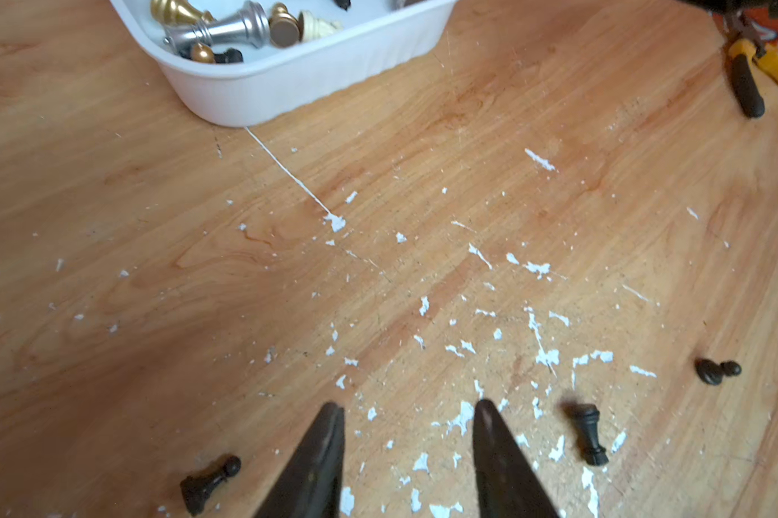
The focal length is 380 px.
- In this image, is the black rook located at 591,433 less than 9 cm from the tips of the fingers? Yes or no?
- no
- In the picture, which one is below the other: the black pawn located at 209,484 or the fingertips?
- The black pawn located at 209,484 appears below the fingertips in the picture.
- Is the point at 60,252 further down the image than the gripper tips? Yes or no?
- No.
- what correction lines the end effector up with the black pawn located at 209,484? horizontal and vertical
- Adjust 9.0 cm to the left and 9.5 cm down.
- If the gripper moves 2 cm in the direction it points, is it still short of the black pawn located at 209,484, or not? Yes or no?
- yes
